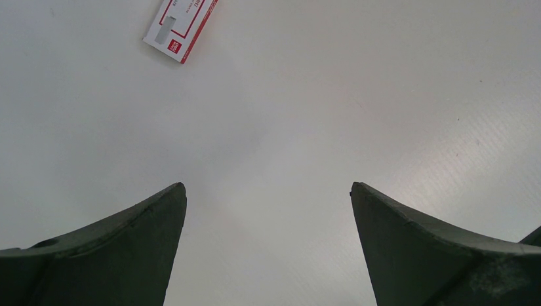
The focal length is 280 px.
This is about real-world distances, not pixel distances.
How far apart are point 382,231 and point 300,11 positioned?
0.705 ft

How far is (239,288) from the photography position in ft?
0.901

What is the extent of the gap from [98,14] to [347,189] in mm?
286

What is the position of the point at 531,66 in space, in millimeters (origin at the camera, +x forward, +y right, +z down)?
(243, 227, -75)

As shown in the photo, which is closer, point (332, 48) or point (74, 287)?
point (74, 287)

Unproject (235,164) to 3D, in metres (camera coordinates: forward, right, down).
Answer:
(0.267, -0.033, 0.011)

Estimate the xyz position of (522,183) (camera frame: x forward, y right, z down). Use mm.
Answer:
(249, 226, 27)

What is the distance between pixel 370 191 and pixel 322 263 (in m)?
0.165

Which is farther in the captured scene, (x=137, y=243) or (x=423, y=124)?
(x=423, y=124)

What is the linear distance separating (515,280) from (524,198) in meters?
0.271

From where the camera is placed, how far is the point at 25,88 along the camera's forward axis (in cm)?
27.6

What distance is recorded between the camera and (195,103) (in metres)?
0.266

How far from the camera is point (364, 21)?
0.251 meters

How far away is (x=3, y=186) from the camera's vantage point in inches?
11.24

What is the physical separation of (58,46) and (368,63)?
0.957 feet

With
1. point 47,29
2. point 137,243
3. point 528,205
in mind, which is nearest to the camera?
point 137,243

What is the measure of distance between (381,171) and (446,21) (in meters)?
0.143

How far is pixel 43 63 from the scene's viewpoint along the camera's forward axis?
10.76 inches

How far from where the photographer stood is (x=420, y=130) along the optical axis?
0.253 meters

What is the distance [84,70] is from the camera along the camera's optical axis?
0.271 m

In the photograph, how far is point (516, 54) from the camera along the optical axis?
0.797ft

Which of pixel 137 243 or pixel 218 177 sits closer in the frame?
pixel 137 243

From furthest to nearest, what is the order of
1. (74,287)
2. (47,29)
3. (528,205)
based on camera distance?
(47,29)
(528,205)
(74,287)
